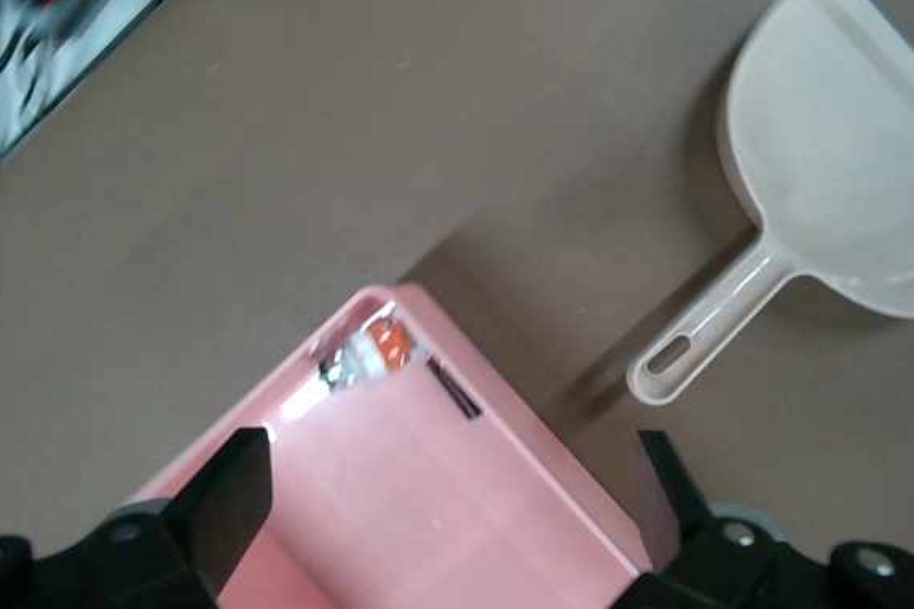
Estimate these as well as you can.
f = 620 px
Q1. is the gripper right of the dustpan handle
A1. no

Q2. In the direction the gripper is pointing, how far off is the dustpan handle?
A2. 266 mm

